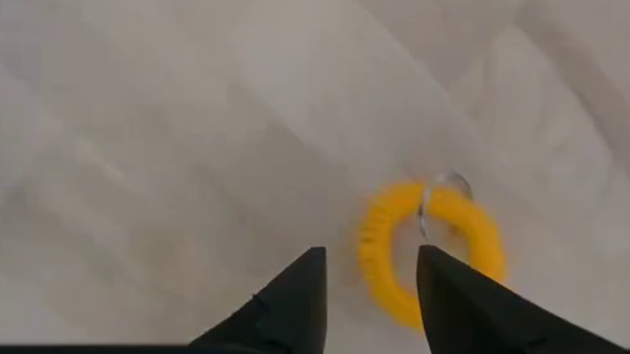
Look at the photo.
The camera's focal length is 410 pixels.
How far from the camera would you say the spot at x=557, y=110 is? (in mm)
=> Around 141 millimeters.
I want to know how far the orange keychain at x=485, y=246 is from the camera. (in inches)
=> 5.3 inches from the camera.
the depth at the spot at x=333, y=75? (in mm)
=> I'd say 136 millimeters.
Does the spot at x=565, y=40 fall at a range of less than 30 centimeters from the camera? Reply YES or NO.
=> YES
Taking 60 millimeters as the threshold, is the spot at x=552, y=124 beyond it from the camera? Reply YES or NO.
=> YES
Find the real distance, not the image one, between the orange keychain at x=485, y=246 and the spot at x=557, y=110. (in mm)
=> Just about 55 millimeters.
